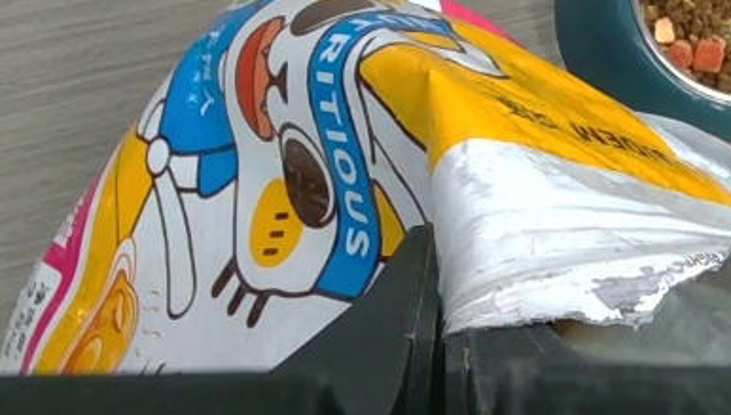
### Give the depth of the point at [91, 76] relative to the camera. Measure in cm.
Approximately 42.9 centimetres.

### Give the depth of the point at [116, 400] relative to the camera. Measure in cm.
Approximately 3.6 centimetres.

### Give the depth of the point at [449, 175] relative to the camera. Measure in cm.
Approximately 12.6 centimetres.

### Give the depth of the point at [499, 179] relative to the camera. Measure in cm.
Approximately 12.3 centimetres.

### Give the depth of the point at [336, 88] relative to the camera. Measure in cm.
Approximately 16.9 centimetres.

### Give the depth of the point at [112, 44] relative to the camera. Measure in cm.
Approximately 43.3 centimetres.

